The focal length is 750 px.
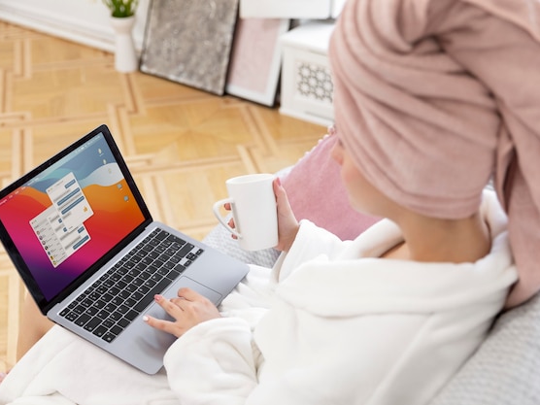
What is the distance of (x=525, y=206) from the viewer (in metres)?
0.92

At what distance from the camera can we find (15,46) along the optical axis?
12.6ft

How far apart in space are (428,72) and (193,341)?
0.62m

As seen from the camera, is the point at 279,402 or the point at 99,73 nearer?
the point at 279,402

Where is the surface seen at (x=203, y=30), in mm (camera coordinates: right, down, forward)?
(-296, -764, 3341)

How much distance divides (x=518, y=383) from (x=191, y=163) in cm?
212

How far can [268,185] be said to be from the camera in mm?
1413

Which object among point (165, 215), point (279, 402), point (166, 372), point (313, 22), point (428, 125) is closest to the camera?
point (428, 125)

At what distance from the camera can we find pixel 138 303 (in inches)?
57.1

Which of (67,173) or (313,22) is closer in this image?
(67,173)

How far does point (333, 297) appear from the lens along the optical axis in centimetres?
106

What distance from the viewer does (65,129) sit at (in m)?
3.15

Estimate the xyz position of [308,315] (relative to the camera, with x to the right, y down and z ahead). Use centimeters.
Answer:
(6, 16, 110)

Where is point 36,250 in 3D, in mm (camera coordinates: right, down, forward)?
(-431, 88, 1382)

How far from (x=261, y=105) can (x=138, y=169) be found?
713 millimetres

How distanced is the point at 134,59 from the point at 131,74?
7 centimetres

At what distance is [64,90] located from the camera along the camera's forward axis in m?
3.43

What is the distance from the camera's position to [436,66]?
2.82ft

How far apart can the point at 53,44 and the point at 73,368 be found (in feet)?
9.41

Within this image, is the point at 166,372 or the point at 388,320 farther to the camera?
the point at 166,372

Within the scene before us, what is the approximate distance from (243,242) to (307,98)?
1.81 metres

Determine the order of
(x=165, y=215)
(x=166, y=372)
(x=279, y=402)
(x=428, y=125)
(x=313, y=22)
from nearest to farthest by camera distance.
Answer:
(x=428, y=125) < (x=279, y=402) < (x=166, y=372) < (x=165, y=215) < (x=313, y=22)

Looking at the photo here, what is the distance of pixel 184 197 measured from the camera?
275 cm
